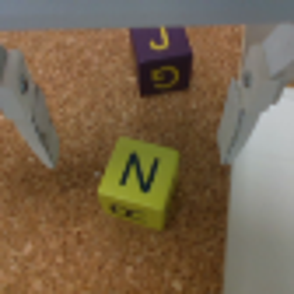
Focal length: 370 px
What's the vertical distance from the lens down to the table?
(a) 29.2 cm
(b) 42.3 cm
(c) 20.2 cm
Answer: (c)
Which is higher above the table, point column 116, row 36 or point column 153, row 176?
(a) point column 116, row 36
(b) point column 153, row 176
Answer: (b)
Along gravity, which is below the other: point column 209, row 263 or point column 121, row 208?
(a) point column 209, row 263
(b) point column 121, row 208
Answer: (a)
